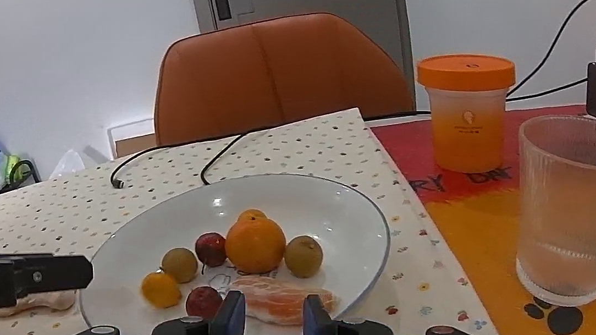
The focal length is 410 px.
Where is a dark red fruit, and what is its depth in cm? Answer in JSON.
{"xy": [210, 251], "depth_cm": 29.5}
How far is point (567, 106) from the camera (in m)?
0.501
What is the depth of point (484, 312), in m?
0.213
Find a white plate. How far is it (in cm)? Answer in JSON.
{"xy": [350, 229], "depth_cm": 28.5}
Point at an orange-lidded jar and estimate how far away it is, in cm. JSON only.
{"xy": [467, 87], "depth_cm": 33.5}
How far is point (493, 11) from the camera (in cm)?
93.1
